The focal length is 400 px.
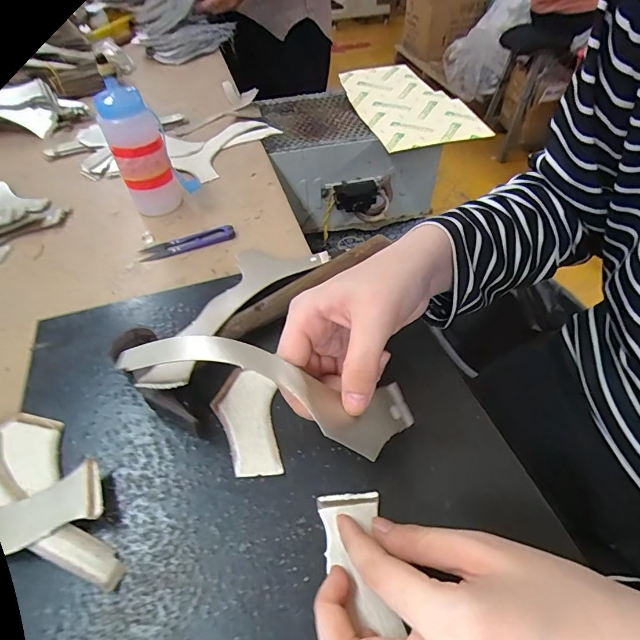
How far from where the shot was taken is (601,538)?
12.57 inches

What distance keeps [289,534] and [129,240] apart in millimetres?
359

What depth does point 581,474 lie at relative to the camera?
1.152ft

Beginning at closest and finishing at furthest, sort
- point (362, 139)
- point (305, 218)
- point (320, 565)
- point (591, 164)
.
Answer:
point (320, 565)
point (591, 164)
point (362, 139)
point (305, 218)

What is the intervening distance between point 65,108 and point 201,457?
678mm

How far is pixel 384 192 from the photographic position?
0.678 m

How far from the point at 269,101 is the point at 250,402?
2.068ft

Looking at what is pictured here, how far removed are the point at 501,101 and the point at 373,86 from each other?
154.7cm

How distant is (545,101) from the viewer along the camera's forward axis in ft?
5.503

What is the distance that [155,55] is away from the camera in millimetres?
874

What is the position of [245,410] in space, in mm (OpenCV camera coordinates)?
(-50, 61, 271)

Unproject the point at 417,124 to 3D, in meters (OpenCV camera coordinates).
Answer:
(0.158, -0.316, 0.645)

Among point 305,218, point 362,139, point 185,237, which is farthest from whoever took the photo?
point 305,218

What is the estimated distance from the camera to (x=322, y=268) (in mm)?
340

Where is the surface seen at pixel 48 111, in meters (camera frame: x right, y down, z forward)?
(-0.426, -0.328, 0.629)

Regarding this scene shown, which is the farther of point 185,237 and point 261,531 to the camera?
point 185,237

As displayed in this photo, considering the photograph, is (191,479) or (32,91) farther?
(32,91)

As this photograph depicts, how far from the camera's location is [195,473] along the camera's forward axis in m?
0.247

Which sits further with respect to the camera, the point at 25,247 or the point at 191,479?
the point at 25,247

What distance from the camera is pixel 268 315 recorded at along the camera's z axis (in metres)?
0.309

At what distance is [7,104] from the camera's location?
61.3 centimetres

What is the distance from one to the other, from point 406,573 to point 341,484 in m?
0.070

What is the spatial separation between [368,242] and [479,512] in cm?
22.5
